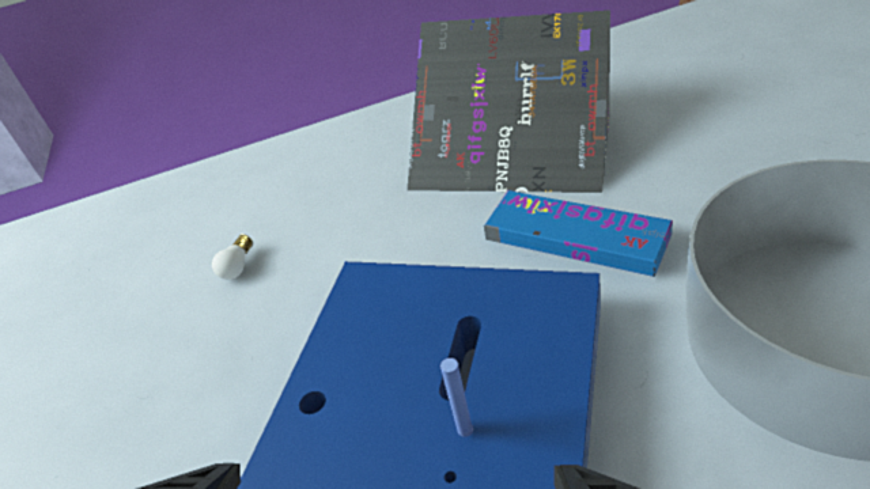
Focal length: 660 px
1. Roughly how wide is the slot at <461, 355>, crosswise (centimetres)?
around 1.3 cm
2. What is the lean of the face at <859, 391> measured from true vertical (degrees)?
around 0 deg
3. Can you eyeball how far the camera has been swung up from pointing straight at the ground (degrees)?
around 49 deg
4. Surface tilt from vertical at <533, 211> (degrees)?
around 90 deg
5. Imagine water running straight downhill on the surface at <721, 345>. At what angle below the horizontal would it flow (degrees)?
around 88 deg
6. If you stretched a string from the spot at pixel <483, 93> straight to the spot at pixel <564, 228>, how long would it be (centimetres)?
around 13.6 cm
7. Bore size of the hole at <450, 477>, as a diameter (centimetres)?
around 0.6 cm
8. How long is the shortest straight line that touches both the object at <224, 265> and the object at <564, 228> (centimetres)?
around 16.2 cm
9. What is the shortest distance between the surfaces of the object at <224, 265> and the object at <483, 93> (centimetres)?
around 11.7 cm
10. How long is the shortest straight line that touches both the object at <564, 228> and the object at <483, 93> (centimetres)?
around 1.5 cm
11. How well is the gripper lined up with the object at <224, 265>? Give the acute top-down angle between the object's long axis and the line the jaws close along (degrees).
around 73 deg
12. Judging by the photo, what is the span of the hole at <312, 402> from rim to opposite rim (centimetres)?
around 1.4 cm
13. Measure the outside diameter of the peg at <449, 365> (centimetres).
around 0.7 cm
